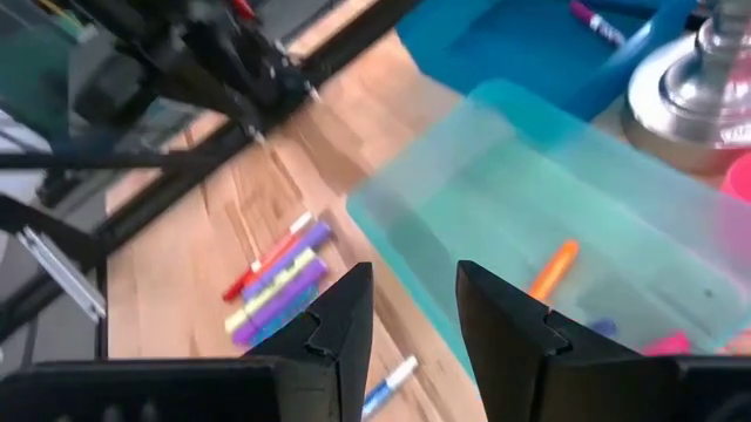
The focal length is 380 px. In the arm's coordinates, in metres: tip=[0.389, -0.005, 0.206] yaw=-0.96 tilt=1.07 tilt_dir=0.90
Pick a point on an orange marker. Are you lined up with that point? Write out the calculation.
Orange marker: pixel (552, 274)
Going straight down, the gripper lands at: (541, 401)
Gap right in the picture ≈ 0.029 m
Gap up in the picture ≈ 0.086 m
Picture right, in the arm's axes = (cos(yaw), sin(yaw)) = (cos(-0.96), sin(-0.96)) = (0.574, -0.819)
Picture up, in the arm's axes = (-sin(yaw), cos(yaw)) = (0.819, 0.574)
Move = gap right × picture right + gap up × picture up = 0.029 × (0.574, -0.819) + 0.086 × (0.819, 0.574) = (0.087, 0.026) m
Goal = tip + move = (0.389, -0.005) + (0.087, 0.026) = (0.476, 0.021) m
Length of the move = √(0.087² + 0.026²) = 0.091 m
Lined up (within 0.02 m)? 0.091 ≥ 0.02, so no
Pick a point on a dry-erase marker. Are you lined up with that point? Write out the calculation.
Dry-erase marker: pixel (601, 24)
Going straight down, the gripper lands at: (541, 401)
Gap right in the picture ≈ 0.149 m
Gap up in the picture ≈ 0.350 m
Picture right, in the arm's axes = (cos(yaw), sin(yaw)) = (cos(-0.96), sin(-0.96)) = (0.574, -0.819)
Picture up, in the arm's axes = (-sin(yaw), cos(yaw)) = (0.819, 0.574)
Move = gap right × picture right + gap up × picture up = 0.149 × (0.574, -0.819) + 0.350 × (0.819, 0.574) = (0.372, 0.079) m
Goal = tip + move = (0.389, -0.005) + (0.372, 0.079) = (0.761, 0.074) m
Length of the move = √(0.372² + 0.079²) = 0.380 m
Lined up (within 0.02 m)? 0.380 ≥ 0.02, so no
